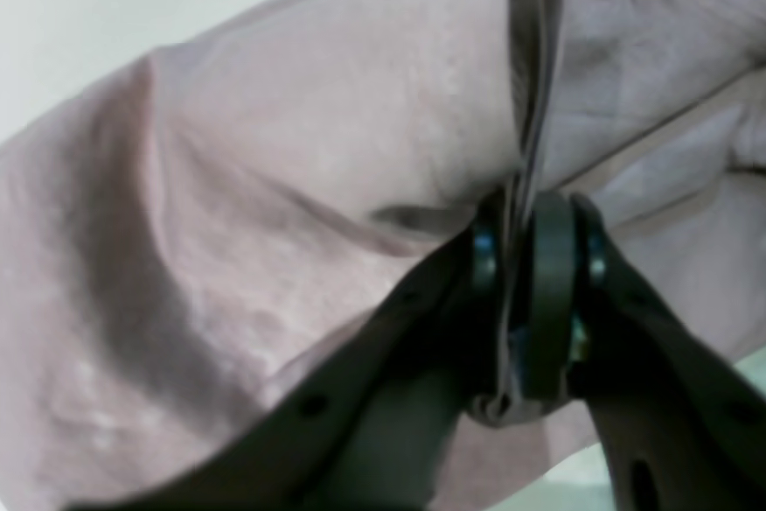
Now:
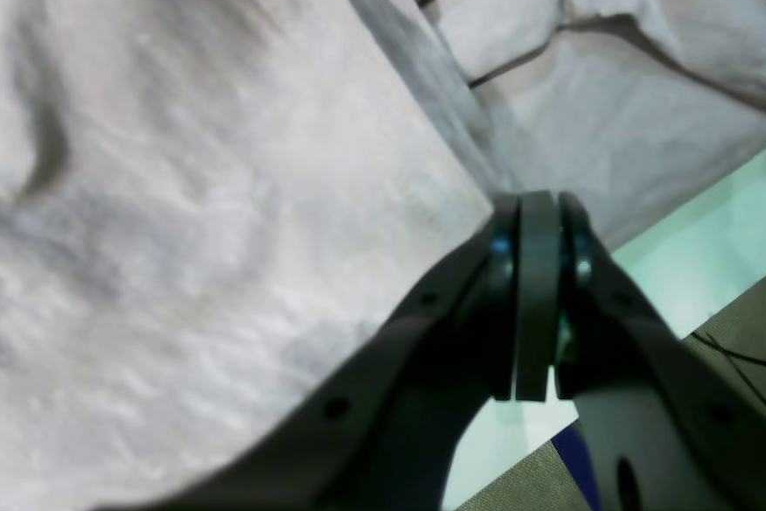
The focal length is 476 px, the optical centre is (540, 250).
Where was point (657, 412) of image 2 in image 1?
on the gripper
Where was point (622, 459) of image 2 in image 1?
on the gripper
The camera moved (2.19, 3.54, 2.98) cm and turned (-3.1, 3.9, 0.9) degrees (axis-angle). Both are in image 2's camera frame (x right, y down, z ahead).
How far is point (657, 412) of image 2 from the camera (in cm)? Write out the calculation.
Same point in image 1: it moves with the camera, so can't triangulate
Depth by eye ~ 6.5 cm
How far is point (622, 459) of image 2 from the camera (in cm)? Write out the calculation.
Same point in image 1: it moves with the camera, so can't triangulate
Depth by eye ~ 7.9 cm
